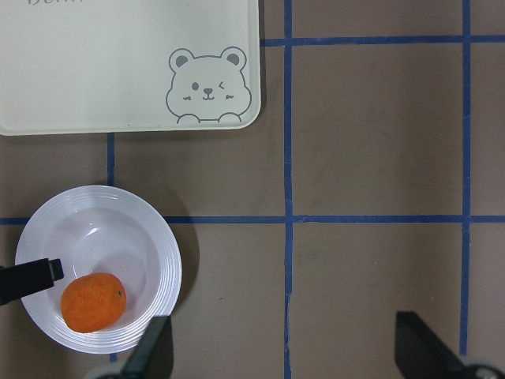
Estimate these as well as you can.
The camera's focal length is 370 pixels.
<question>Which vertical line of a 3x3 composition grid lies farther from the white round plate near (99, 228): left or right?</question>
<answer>Right.</answer>
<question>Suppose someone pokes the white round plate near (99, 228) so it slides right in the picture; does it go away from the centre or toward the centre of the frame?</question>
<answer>Toward the centre.</answer>
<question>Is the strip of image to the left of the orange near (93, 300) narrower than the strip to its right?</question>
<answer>Yes.</answer>
